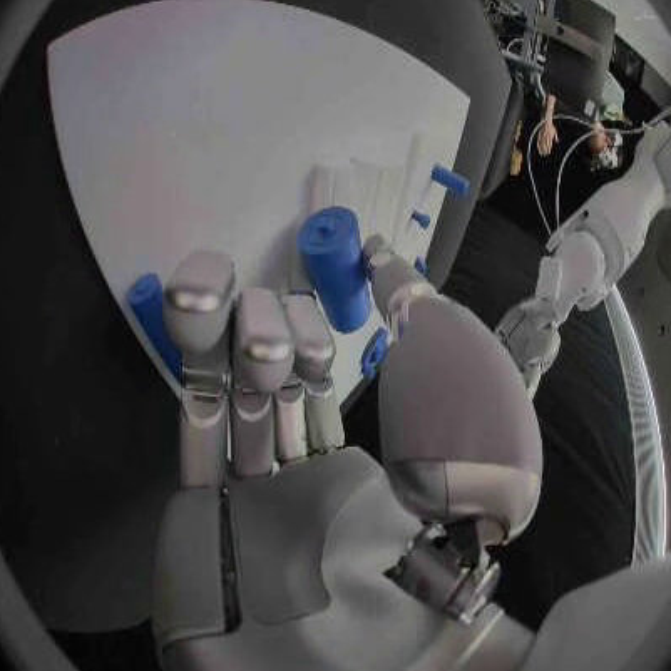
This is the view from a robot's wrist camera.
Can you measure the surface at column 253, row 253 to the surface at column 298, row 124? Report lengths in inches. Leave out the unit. 2.4
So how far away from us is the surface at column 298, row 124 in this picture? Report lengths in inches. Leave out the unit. 3.8
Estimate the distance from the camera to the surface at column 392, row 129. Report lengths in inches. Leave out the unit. 5.8
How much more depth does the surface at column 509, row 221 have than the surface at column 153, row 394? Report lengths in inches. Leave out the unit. 70.0
